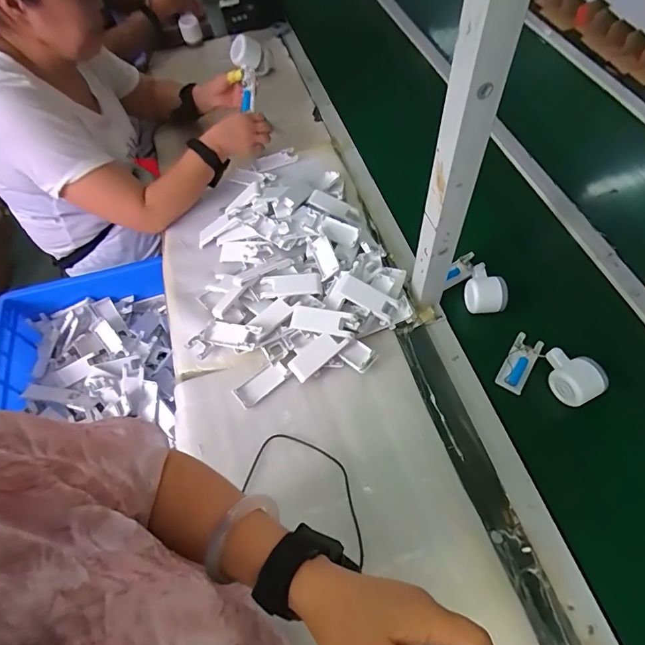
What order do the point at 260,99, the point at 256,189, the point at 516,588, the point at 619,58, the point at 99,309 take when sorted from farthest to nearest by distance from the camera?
the point at 260,99 > the point at 619,58 > the point at 99,309 > the point at 256,189 > the point at 516,588

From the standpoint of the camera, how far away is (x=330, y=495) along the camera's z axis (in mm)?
557

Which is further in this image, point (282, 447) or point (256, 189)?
point (256, 189)

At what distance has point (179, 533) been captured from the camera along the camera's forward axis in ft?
1.084

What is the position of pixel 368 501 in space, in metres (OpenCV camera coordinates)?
(0.062, 0.240, 0.549)

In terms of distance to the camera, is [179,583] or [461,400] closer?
[179,583]

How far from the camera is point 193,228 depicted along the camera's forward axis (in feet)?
2.629

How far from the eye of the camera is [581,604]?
47.3 centimetres

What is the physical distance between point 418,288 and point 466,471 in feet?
0.913

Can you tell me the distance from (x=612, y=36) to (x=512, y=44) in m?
1.067

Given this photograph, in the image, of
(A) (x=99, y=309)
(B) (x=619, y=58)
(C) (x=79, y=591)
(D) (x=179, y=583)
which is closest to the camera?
(C) (x=79, y=591)

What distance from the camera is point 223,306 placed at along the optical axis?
67.2cm

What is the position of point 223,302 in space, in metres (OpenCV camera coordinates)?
(-0.163, -0.033, 0.675)

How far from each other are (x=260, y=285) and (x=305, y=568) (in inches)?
18.21

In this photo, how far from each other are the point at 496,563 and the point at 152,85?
3.627 feet

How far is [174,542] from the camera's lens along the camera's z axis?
1.071 ft

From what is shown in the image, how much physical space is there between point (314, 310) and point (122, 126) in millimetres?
592

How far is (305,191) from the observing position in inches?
31.67

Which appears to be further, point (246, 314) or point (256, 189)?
point (256, 189)

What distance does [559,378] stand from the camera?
58.4cm

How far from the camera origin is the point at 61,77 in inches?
26.65

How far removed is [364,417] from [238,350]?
220mm

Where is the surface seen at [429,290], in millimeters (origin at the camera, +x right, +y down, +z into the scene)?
(169, -52, 648)
